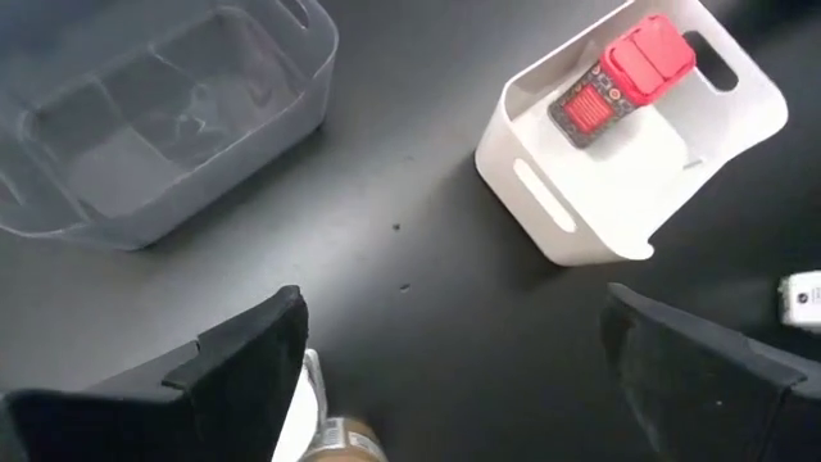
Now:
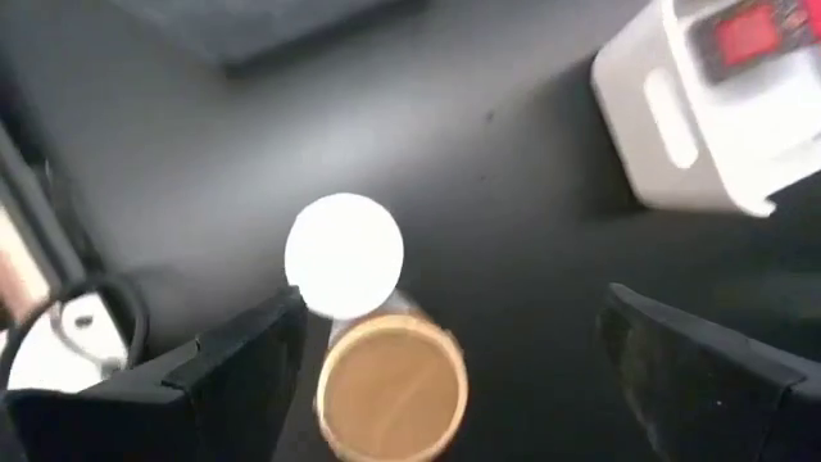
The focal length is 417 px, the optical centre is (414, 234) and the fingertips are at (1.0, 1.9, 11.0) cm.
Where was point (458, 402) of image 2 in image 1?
out of view
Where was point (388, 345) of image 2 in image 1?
out of view
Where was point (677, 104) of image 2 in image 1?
[544, 184]
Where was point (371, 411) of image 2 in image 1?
out of view
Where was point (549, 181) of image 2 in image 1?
[469, 269]
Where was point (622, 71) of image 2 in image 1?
[497, 163]
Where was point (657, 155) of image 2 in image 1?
[551, 227]
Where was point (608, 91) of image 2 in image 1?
[494, 181]
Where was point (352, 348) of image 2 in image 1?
out of view
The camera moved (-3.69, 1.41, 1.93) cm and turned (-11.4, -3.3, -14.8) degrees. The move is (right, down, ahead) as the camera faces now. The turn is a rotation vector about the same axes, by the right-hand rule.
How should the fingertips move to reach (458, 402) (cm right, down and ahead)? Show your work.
In image 1: out of view, so can't triangulate
Depth by eye ≈ 14.9 cm
Right of the camera = (x - centre x) · depth / focal length = (458 - 414) · 14.9 / 417 = 1.6 cm
Down from the camera = (y - centre y) · depth / focal length = (402 - 234) · 14.9 / 417 = 6.0 cm
From the fingertips = (right, down, depth) - fingertips = (1.6, 6.0, 14.9) - (1.0, 1.9, 11.0) = (0.6, 4.1, 3.9) cm
Between the fingers? no
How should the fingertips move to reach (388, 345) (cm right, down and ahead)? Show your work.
In image 1: out of view, so can't triangulate
Depth by eye ≈ 14.4 cm
Right of the camera = (x - centre x) · depth / focal length = (388 - 414) · 14.4 / 417 = -0.9 cm
Down from the camera = (y - centre y) · depth / focal length = (345 - 234) · 14.4 / 417 = 3.8 cm
From the fingertips = (right, down, depth) - fingertips = (-0.9, 3.8, 14.4) - (1.0, 1.9, 11.0) = (-1.9, 1.9, 3.4) cm
Between the fingers? no
